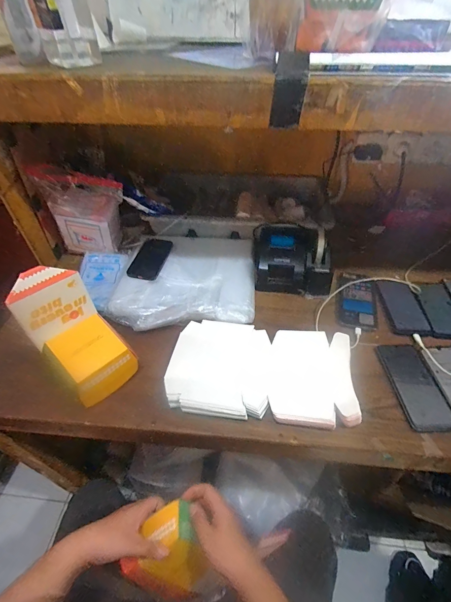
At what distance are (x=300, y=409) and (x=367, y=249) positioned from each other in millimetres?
573

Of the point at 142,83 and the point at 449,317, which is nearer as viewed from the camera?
the point at 142,83

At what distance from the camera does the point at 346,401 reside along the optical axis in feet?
1.546

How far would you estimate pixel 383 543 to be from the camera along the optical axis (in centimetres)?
93.4

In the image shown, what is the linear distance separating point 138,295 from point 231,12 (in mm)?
617

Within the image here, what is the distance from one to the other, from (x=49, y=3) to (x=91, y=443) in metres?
0.909

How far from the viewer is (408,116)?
1.452 feet

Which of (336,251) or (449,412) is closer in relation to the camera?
(449,412)

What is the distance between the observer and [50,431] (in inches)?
19.59

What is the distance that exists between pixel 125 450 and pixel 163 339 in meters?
0.514

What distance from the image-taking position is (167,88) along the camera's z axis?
44.8cm

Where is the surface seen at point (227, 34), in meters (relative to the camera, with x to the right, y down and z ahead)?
(0.003, -0.567, 0.654)

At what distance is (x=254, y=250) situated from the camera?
74.8 cm

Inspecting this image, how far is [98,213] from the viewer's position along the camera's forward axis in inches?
27.89

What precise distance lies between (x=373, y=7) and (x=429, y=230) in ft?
1.871

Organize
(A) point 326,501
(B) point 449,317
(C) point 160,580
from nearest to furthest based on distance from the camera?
(C) point 160,580
(B) point 449,317
(A) point 326,501

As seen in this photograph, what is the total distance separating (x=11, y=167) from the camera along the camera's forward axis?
616 mm

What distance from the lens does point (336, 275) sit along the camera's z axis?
2.337 feet

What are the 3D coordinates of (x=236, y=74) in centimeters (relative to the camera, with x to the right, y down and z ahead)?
(1.5, -31.8, 42.9)

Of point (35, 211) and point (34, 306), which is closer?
point (34, 306)

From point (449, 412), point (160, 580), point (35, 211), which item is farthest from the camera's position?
point (35, 211)

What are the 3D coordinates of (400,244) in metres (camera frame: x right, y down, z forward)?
(0.493, -0.156, 0.838)

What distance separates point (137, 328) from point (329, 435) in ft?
1.314
